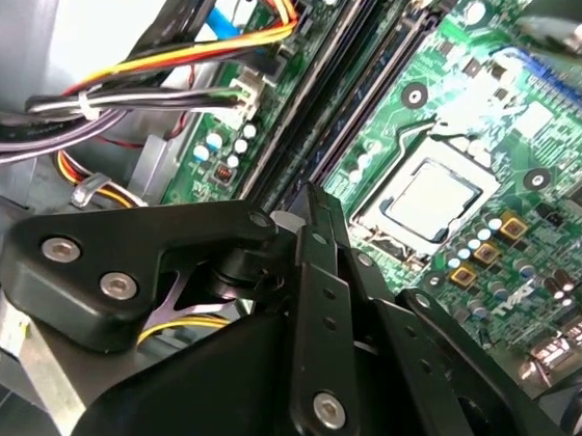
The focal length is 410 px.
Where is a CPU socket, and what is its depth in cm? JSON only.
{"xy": [434, 188], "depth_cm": 20.2}
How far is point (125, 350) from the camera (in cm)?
7.6
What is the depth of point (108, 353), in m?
0.074
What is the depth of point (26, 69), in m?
0.216
